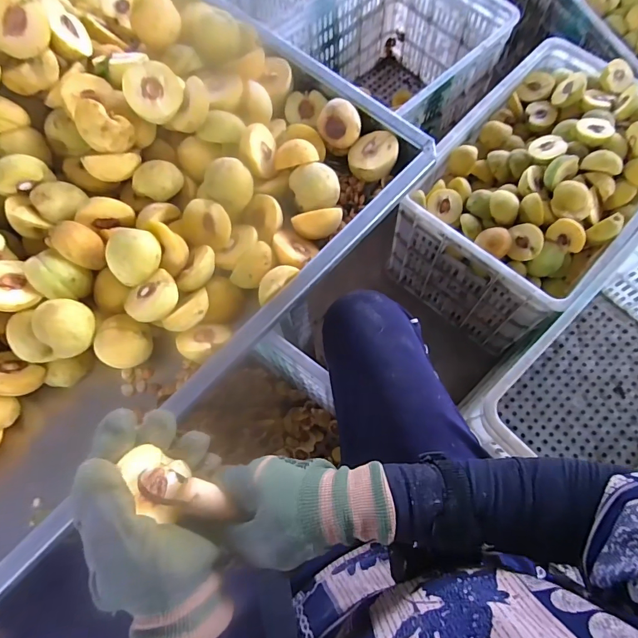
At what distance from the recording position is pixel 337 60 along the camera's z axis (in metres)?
1.050

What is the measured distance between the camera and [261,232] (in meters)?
0.523

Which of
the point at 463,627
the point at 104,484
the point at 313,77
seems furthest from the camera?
the point at 313,77

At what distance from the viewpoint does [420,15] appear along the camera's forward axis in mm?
1020

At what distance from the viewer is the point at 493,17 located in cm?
88.5

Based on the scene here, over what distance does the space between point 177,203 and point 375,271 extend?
516 millimetres

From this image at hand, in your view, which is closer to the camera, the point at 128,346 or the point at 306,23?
the point at 128,346

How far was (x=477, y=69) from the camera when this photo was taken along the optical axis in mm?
871

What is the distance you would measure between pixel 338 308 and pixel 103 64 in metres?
0.399

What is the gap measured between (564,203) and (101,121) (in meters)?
0.662

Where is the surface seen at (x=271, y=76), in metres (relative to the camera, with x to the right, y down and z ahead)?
(-0.062, -0.329, 0.587)

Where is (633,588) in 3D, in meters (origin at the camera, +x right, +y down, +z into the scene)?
(0.174, 0.149, 0.204)

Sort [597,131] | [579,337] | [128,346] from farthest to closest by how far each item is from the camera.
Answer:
[579,337] → [597,131] → [128,346]

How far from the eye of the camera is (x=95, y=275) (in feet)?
1.596

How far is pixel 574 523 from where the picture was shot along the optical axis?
0.255 meters

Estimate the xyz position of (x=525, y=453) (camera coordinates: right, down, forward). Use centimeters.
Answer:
(28.9, 18.9, 53.8)

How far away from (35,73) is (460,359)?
32.11 inches

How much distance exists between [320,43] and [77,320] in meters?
0.863

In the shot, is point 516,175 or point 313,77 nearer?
point 313,77

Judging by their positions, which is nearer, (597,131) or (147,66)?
(147,66)

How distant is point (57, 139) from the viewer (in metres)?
0.514

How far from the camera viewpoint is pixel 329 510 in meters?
0.269

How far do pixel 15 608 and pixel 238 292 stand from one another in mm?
388
